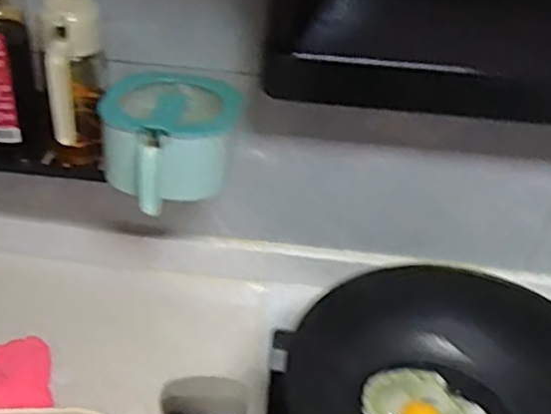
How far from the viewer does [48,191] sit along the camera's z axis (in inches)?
34.48

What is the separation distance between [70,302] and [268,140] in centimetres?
33.5

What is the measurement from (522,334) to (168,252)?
432mm

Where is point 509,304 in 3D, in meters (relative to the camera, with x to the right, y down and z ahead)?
(0.238, 0.102, 0.749)

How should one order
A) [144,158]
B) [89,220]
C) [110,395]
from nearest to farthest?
[144,158], [110,395], [89,220]

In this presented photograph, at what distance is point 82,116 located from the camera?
728mm

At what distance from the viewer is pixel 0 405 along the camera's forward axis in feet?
2.372

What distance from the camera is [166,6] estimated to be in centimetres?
72.7

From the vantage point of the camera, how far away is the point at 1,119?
70.3 centimetres

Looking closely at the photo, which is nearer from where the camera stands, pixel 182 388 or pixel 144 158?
pixel 144 158

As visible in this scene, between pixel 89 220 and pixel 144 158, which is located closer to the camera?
pixel 144 158

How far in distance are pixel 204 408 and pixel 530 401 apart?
0.339m

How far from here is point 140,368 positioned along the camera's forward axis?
808mm

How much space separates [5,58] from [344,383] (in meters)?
0.477

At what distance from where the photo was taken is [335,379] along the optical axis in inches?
28.55

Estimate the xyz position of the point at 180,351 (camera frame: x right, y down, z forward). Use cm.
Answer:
(-11.7, 17.6, 82.8)

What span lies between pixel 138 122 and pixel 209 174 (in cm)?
9.8

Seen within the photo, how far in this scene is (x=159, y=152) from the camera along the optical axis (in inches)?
25.41

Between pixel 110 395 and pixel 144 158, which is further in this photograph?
pixel 110 395

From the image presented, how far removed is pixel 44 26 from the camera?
2.132 ft

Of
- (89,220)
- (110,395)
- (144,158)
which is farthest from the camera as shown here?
(89,220)

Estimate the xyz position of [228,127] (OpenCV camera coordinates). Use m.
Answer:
(-0.050, -0.081, 0.702)

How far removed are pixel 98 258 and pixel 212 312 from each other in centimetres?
17.5
